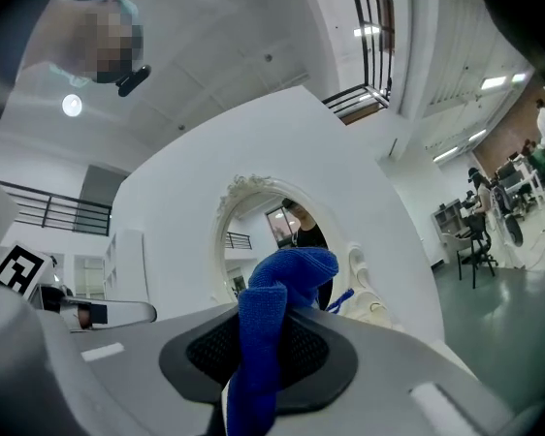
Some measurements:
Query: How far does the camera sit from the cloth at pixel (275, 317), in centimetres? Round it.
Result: about 8 cm
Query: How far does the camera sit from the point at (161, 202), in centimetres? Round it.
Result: about 102 cm
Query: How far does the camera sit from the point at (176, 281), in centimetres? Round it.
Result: about 76 cm
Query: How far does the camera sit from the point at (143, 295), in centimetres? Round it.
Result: about 85 cm
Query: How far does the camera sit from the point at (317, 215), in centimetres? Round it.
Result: about 46 cm
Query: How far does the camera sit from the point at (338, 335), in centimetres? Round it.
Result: about 5 cm
